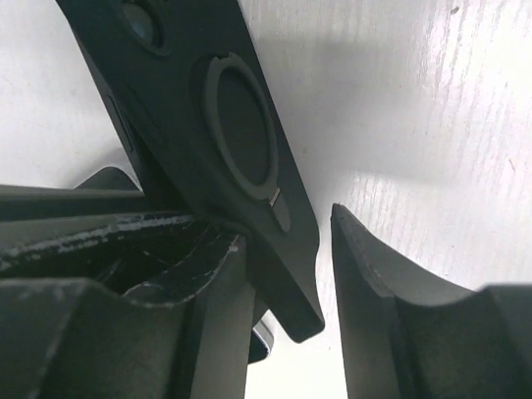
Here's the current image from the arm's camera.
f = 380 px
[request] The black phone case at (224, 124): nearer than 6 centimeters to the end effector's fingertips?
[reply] Yes.
